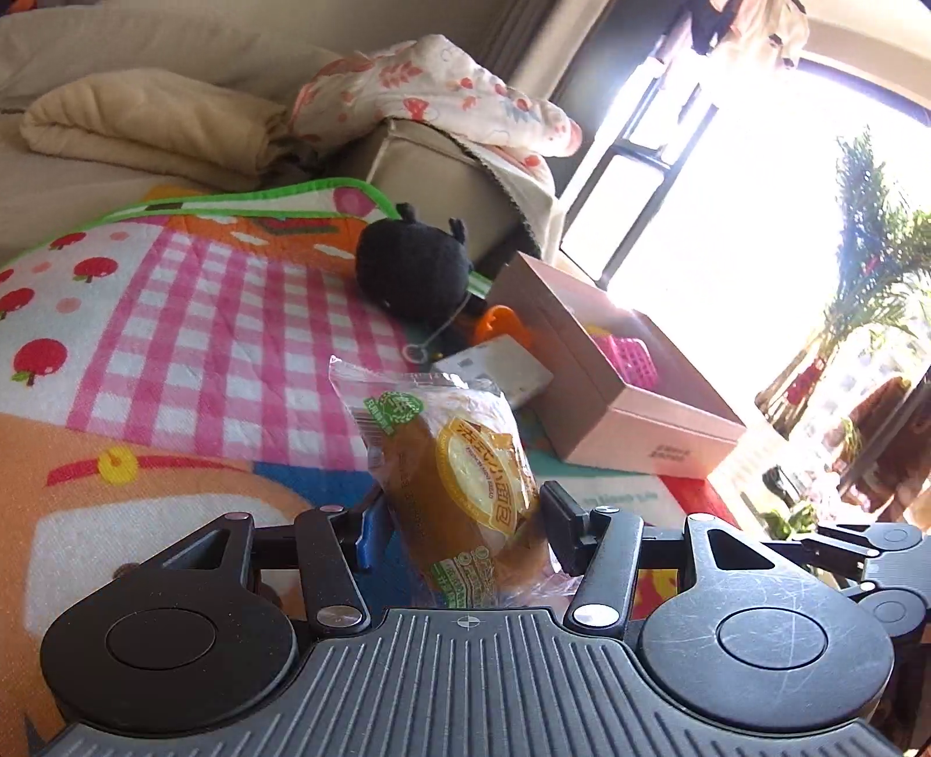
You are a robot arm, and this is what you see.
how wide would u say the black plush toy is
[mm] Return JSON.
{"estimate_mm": 85}
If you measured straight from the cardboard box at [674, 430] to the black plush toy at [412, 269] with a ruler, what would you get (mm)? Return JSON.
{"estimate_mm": 220}
